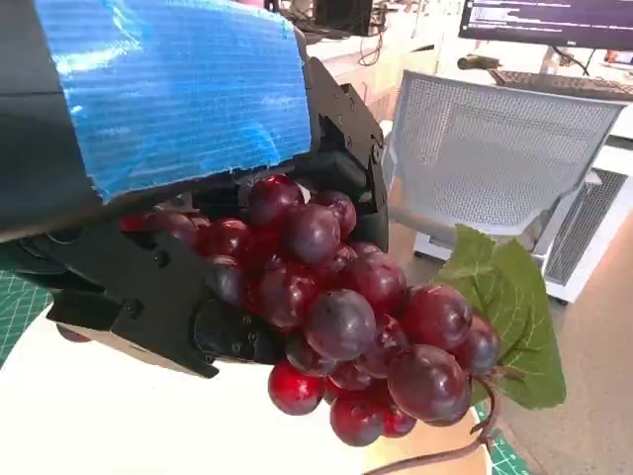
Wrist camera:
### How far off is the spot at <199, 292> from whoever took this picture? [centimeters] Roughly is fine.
10

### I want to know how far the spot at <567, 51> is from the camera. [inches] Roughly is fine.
47

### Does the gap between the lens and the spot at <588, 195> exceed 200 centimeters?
No.

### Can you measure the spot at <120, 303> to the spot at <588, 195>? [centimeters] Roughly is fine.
161

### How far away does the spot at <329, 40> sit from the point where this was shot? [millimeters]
1739

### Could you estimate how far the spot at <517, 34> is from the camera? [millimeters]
1104

